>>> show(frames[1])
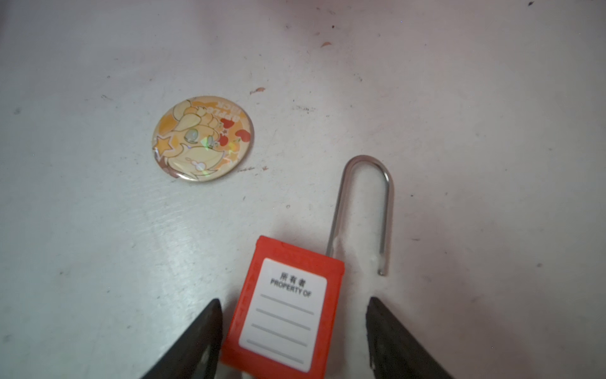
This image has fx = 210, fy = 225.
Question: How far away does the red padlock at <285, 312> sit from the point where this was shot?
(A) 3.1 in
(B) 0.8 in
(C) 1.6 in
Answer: (A) 3.1 in

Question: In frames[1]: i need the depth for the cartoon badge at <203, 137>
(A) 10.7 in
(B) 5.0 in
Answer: (B) 5.0 in

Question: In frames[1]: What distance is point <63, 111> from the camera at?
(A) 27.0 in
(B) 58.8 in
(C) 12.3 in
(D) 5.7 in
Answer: (D) 5.7 in

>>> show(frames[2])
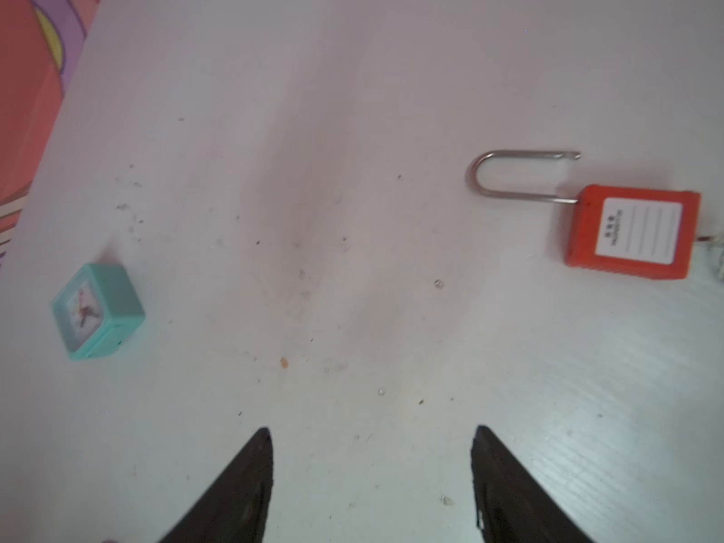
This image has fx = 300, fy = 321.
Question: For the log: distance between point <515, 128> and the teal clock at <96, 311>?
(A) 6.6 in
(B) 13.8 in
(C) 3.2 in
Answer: (B) 13.8 in

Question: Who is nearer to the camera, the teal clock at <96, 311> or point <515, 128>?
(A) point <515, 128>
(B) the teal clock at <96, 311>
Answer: (A) point <515, 128>

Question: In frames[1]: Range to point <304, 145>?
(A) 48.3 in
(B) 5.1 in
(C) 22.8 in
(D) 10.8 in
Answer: (B) 5.1 in

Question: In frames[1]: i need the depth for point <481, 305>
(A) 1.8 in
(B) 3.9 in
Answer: (B) 3.9 in

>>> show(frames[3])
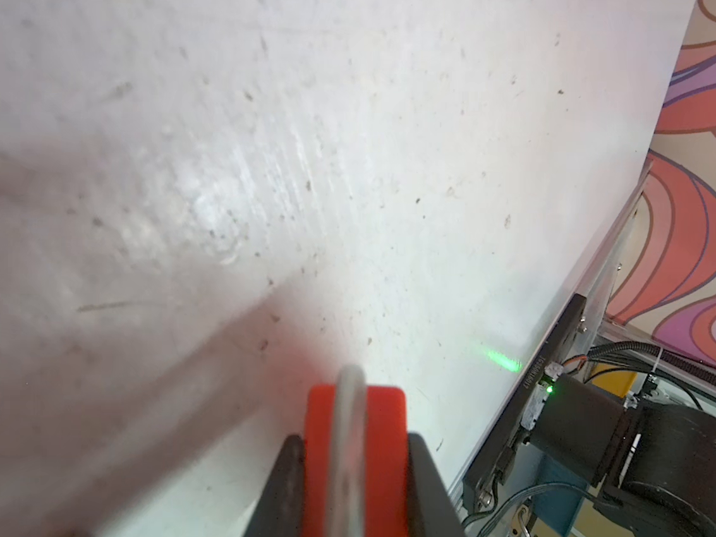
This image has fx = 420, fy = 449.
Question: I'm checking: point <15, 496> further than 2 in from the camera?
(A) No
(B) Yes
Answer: (B) Yes

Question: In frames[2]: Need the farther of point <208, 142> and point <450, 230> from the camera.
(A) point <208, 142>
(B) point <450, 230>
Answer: (A) point <208, 142>

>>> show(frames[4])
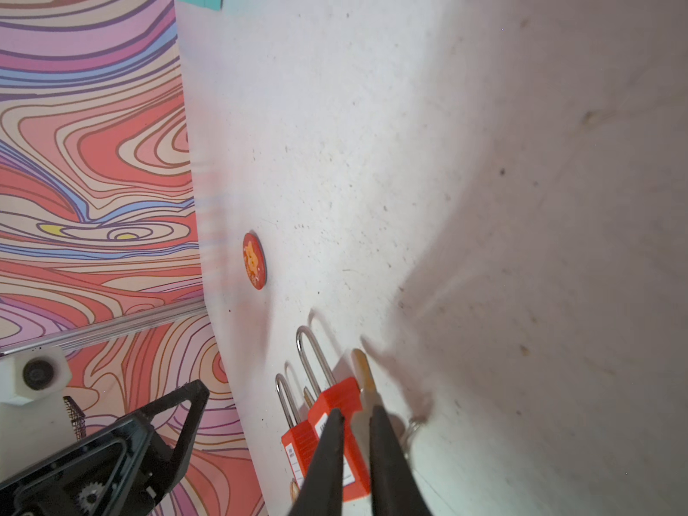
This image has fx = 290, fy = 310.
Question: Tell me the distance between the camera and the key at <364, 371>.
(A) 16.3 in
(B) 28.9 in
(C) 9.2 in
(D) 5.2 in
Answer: (D) 5.2 in

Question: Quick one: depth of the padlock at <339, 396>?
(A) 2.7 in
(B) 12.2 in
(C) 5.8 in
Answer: (C) 5.8 in

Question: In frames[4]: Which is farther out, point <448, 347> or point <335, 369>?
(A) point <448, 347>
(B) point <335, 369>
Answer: (B) point <335, 369>

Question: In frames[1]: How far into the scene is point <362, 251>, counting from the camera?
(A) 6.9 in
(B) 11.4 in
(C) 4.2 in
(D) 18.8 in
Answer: (C) 4.2 in

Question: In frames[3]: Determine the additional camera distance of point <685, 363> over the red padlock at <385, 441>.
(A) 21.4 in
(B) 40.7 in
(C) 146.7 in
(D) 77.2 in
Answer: (A) 21.4 in

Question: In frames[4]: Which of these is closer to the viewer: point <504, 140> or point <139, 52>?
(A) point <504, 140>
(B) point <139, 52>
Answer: (A) point <504, 140>

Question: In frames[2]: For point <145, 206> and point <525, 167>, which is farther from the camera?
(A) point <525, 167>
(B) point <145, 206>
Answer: (B) point <145, 206>

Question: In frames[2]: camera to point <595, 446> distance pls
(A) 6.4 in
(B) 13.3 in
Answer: (A) 6.4 in

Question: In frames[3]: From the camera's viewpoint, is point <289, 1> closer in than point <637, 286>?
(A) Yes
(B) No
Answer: (A) Yes

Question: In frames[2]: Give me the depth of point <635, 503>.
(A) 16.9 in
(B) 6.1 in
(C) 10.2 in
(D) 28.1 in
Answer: (B) 6.1 in

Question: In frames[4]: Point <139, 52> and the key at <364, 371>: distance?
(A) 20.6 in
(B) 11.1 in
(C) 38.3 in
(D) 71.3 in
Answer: (A) 20.6 in

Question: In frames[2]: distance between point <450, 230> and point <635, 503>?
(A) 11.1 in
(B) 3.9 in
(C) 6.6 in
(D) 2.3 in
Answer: (C) 6.6 in

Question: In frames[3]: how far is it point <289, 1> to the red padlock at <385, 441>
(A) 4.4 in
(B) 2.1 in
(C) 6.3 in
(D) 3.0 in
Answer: (D) 3.0 in

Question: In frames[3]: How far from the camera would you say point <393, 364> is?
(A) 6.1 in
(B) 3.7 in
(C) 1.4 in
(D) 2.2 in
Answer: (A) 6.1 in

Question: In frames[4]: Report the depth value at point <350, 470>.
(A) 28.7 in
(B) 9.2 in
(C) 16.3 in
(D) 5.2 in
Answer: (D) 5.2 in

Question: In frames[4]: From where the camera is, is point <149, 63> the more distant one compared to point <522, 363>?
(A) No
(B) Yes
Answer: (B) Yes

